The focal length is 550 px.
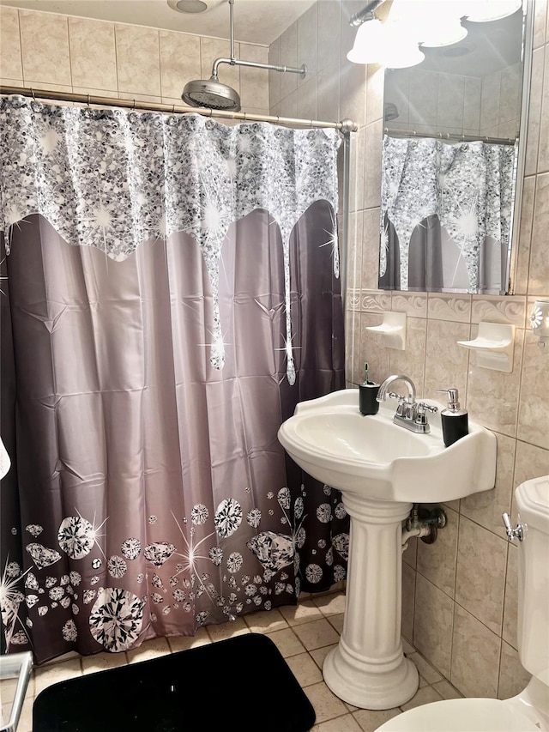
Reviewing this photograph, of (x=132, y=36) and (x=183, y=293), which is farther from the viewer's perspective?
(x=132, y=36)

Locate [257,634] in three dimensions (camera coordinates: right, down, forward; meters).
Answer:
(-0.06, 1.01, 2.06)

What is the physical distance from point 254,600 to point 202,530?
1.22 ft

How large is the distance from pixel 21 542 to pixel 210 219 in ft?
4.17

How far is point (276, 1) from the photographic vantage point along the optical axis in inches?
88.0

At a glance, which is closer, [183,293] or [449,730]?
[449,730]

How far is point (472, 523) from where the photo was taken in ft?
5.42

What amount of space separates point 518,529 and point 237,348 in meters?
1.13

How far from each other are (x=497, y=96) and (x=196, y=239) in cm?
99

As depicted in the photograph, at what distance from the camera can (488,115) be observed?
148 cm

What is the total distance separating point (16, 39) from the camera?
2.33 meters

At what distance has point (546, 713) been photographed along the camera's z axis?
1199mm

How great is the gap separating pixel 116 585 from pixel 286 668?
0.65 m

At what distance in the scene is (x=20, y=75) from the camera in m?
2.35

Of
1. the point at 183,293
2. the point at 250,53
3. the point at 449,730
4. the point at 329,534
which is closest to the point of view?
the point at 449,730

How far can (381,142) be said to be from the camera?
192 centimetres

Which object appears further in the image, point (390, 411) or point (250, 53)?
point (250, 53)

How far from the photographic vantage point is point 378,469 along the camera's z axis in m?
1.46

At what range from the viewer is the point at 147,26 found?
2461mm

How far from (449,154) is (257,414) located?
3.60ft

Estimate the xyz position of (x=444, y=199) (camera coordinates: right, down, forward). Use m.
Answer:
(0.51, -0.49, 1.63)

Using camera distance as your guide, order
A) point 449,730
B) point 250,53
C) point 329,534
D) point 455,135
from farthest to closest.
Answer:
point 250,53 → point 329,534 → point 455,135 → point 449,730

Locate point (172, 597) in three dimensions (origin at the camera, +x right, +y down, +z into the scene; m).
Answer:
(-0.37, 0.85, 2.01)
